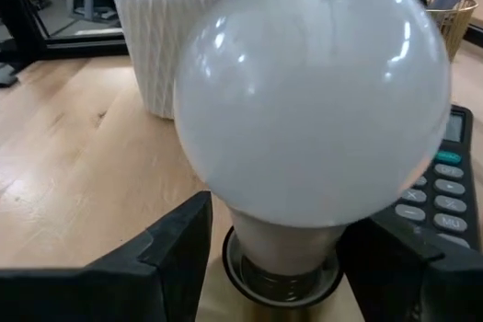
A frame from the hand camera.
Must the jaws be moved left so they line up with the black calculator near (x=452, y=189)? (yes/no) no
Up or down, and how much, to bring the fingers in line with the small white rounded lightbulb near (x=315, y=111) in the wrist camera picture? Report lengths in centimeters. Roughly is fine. Around 4 cm up, I think.
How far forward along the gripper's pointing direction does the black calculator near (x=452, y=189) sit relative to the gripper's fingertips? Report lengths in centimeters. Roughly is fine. Looks like 7 cm.
